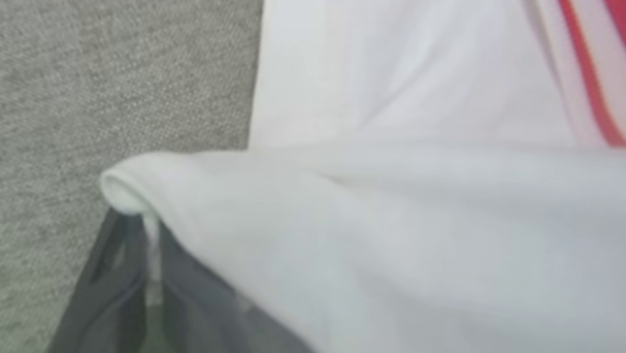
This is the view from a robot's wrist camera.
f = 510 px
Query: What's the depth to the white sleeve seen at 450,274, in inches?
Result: Roughly 4.0 in.
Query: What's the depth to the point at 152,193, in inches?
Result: Roughly 3.5 in.
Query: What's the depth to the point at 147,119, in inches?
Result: Roughly 4.0 in.
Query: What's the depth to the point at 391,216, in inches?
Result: Roughly 4.0 in.
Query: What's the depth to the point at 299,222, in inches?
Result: Roughly 3.8 in.
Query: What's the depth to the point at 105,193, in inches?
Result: Roughly 3.6 in.
